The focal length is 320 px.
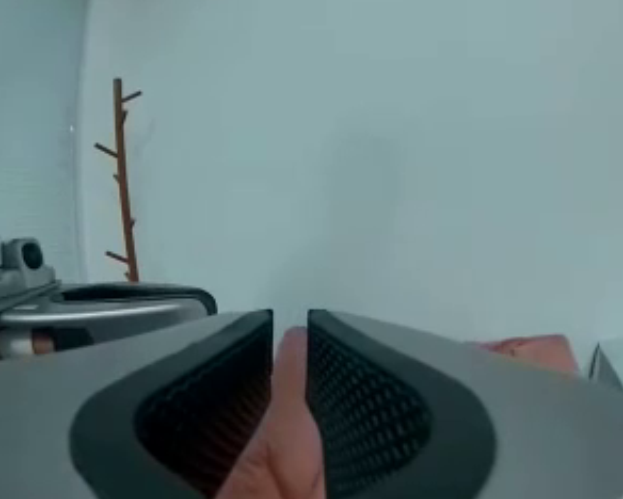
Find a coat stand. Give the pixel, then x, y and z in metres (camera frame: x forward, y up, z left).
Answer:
(122, 182), at (1.120, 0.231, 0.733)

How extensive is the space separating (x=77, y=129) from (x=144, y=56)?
466mm

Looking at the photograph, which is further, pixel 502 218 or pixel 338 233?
pixel 338 233

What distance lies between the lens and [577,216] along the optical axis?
674mm

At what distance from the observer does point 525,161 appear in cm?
70.0

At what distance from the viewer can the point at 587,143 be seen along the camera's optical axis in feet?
2.049

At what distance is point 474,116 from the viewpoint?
0.727 meters

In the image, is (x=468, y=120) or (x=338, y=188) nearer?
(x=468, y=120)

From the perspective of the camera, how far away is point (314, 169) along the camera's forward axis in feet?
3.098

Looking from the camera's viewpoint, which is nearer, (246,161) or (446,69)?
(446,69)

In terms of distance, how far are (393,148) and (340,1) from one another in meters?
0.509

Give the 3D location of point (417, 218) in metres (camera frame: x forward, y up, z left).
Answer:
(0.846, 0.075, -0.282)

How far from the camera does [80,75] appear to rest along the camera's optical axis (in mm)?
1086

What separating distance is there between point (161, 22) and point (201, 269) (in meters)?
1.137

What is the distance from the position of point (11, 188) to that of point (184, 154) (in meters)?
0.704

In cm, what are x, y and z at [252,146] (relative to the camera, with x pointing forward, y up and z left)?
(102.5, 34.0, 19.8)

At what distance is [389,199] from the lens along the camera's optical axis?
2.845 ft

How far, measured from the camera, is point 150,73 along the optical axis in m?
1.203
